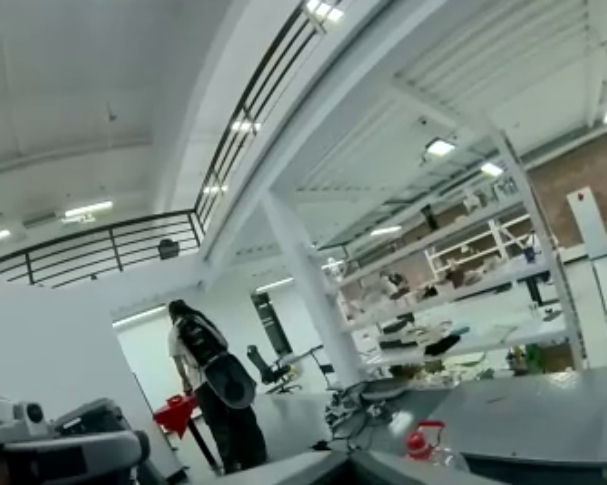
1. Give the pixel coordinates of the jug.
427,444
